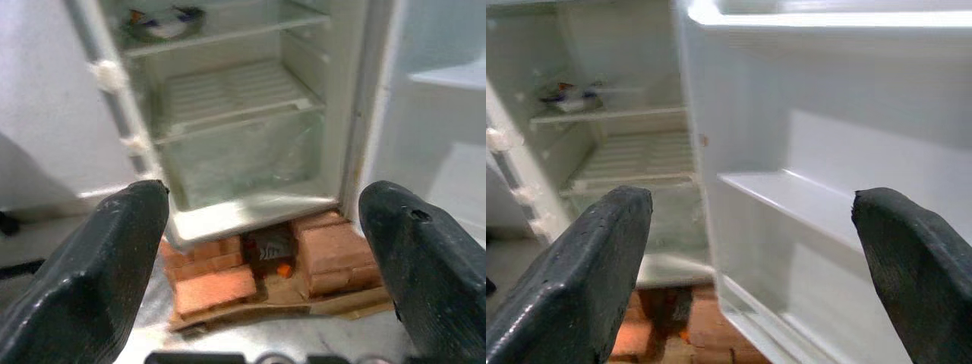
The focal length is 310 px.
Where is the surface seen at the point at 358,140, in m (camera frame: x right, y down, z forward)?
(0.224, -0.086, 0.608)

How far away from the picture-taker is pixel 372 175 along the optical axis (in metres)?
0.528

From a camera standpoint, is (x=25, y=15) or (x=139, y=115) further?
(x=25, y=15)

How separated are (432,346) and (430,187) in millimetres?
567

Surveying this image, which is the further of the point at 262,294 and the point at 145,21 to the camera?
the point at 262,294

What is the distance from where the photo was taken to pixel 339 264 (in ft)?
2.390

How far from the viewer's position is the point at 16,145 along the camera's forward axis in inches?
37.19

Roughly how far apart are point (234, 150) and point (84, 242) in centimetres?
64.6

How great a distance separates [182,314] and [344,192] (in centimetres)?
50.2

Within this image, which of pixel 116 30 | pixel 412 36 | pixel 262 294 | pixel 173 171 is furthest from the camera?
pixel 262 294

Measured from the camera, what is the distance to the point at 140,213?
0.246ft

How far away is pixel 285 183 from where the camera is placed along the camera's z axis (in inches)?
31.77

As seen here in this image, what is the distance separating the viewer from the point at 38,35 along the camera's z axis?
0.781 metres

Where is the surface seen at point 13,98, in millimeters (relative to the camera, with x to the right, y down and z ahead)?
(-662, -243, 861)

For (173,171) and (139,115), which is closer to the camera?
(139,115)

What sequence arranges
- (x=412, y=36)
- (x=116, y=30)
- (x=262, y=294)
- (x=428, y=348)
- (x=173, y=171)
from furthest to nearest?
1. (x=262, y=294)
2. (x=173, y=171)
3. (x=116, y=30)
4. (x=412, y=36)
5. (x=428, y=348)

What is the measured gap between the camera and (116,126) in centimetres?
49.0

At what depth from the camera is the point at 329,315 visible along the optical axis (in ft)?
2.602

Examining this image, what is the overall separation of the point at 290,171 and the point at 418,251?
728mm

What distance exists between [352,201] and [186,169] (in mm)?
395

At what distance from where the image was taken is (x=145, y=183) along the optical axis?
9.3 cm

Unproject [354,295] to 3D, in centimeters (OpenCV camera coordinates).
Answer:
(27.5, 28.5, 76.9)

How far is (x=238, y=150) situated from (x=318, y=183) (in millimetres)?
242
